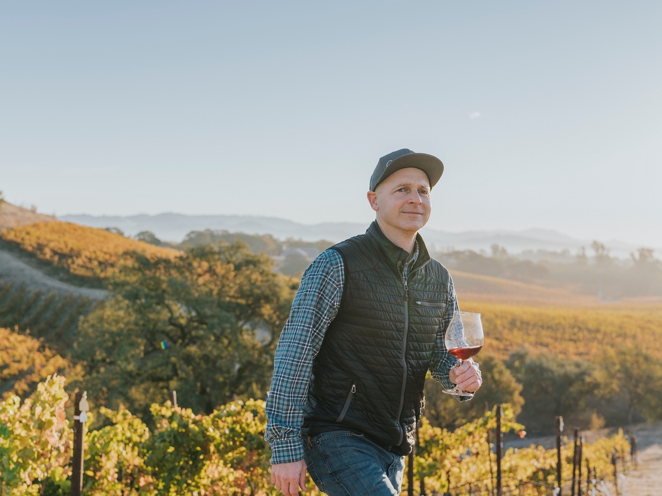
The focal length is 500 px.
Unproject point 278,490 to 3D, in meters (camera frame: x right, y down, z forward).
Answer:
(-0.40, 1.82, 3.74)

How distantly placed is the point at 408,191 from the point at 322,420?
98 cm

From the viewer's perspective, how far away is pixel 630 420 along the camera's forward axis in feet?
113

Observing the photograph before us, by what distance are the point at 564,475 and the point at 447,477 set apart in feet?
34.0

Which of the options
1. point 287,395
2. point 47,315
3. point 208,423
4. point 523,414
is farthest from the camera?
point 523,414

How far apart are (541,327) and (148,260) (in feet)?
172

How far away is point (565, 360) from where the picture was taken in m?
37.5

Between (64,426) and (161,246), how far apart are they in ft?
170

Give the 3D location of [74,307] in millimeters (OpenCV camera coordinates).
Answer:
(-13304, 3096, 24927)

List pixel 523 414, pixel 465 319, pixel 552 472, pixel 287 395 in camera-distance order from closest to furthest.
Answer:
pixel 287 395 → pixel 465 319 → pixel 552 472 → pixel 523 414

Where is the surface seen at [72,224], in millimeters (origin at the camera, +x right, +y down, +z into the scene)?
(-24138, -2192, 44783)

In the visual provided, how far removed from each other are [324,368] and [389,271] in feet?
1.57

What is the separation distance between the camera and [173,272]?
16054 mm

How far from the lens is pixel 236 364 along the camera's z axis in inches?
658

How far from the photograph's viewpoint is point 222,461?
3.80 m

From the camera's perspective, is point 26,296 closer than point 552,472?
No

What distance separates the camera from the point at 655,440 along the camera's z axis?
25.8 m

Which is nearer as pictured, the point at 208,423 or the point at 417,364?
the point at 417,364

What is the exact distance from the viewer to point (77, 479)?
9.81 ft

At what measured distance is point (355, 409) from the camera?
6.36ft

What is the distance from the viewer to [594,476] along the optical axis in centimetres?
1115

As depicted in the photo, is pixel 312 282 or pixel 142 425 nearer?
pixel 312 282

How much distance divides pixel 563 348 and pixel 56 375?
52567mm
